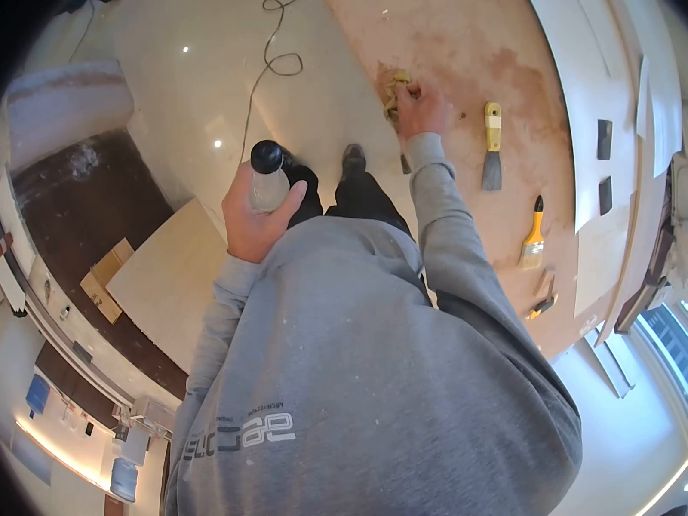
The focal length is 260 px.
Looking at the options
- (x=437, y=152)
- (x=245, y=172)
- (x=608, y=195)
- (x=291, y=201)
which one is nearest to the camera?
(x=245, y=172)

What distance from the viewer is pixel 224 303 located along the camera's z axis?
0.329 metres

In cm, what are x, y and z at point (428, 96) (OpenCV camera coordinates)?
(12.6, -25.7, 34.2)

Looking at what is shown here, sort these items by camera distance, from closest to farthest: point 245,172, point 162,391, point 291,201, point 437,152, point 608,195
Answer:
point 245,172 < point 291,201 < point 437,152 < point 608,195 < point 162,391

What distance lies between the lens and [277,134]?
3.716 feet

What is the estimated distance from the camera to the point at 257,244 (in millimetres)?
319

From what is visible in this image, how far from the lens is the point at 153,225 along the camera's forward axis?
1.202 meters

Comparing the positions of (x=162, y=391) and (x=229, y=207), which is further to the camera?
(x=162, y=391)

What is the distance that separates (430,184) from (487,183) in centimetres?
22.5

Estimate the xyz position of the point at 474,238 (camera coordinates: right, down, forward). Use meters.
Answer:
(0.184, -0.029, 0.341)

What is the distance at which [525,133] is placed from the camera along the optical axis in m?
0.420

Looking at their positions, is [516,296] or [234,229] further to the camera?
[516,296]

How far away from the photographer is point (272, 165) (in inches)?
9.13

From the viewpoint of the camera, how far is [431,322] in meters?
0.249

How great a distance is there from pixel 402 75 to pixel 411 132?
0.128 metres

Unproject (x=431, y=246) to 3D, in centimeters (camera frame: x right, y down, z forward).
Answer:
(12.0, -1.6, 35.1)

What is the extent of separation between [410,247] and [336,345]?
0.287 m

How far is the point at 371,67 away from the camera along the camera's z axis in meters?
0.374

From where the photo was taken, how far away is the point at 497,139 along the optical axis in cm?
42.1

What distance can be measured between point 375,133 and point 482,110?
80.6cm

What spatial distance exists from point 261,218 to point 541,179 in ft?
1.984

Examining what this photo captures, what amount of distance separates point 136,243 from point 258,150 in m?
1.387

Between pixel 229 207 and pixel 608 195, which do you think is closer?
pixel 229 207
